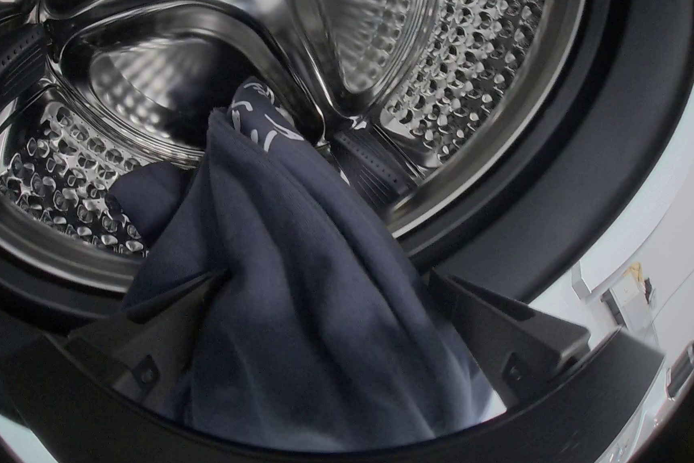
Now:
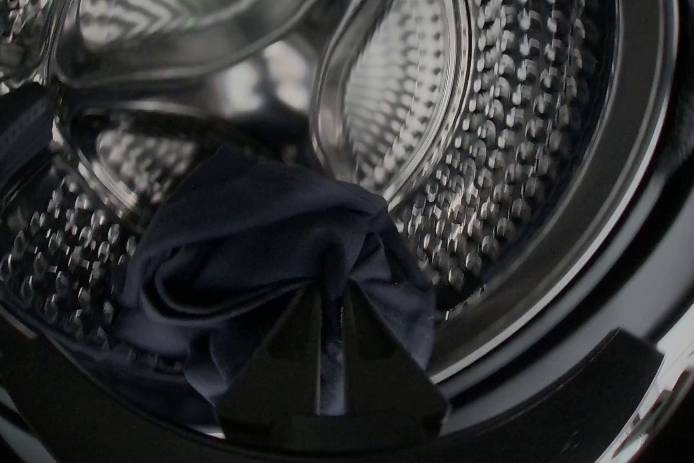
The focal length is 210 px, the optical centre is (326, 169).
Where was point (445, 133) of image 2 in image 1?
[423, 23]
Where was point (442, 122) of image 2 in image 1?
[419, 8]
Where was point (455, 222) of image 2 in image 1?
[443, 98]
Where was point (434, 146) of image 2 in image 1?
[415, 36]
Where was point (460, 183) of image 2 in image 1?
[444, 60]
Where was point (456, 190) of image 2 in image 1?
[441, 68]
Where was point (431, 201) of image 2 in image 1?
[418, 85]
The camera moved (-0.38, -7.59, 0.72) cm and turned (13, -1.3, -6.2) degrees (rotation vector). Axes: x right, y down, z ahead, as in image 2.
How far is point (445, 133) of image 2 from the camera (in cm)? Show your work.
Same point in image 1: (423, 23)
Lens distortion: too large to triangulate
Depth ≈ 23.3 cm
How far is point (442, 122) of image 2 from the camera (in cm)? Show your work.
Same point in image 1: (419, 8)
Lens distortion: too large to triangulate
Depth ≈ 23.1 cm
